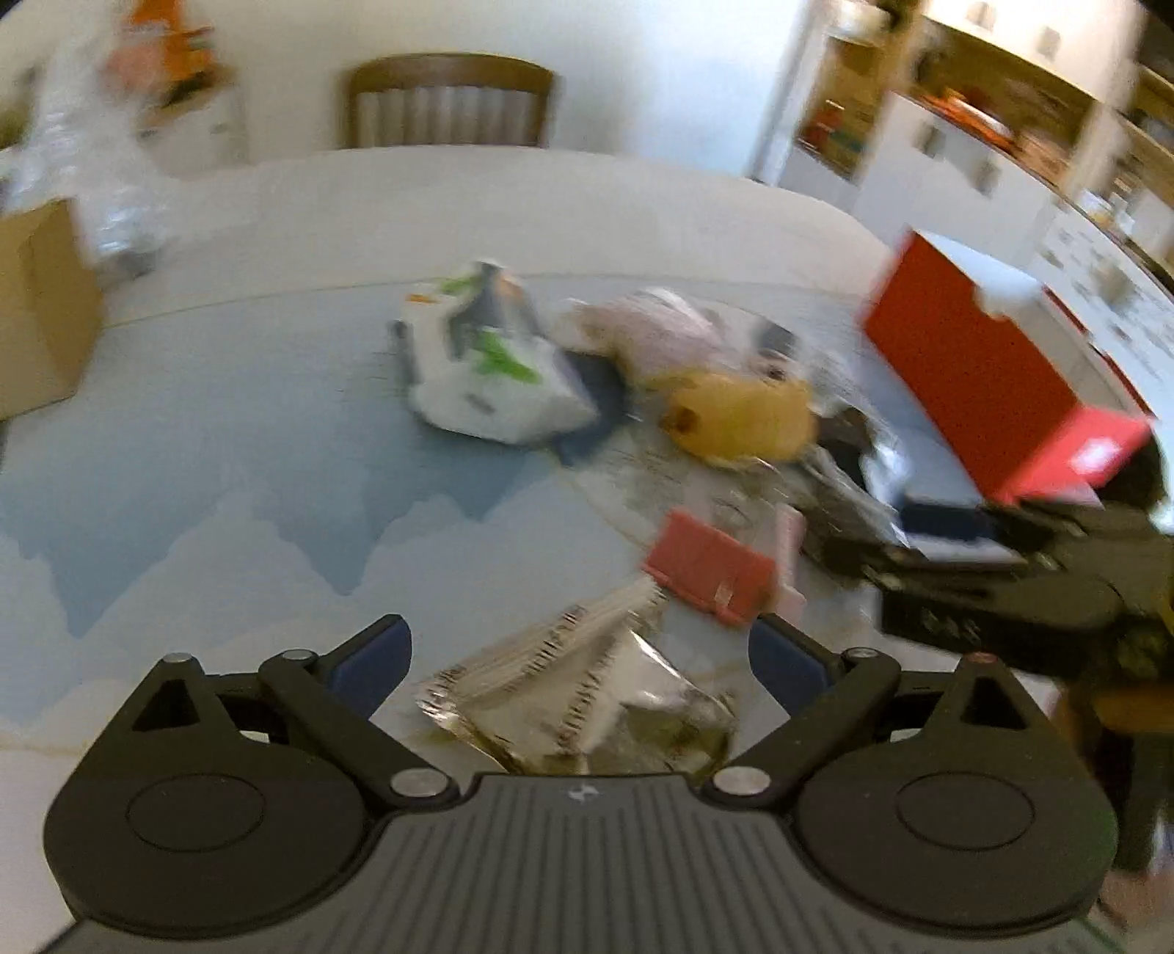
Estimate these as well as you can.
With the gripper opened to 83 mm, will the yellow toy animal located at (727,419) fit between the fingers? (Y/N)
Y

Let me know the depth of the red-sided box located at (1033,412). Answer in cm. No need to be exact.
27 cm from the camera.

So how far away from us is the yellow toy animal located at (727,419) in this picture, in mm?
The depth is 256 mm.

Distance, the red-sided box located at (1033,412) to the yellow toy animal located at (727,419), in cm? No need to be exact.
That's roughly 24 cm.

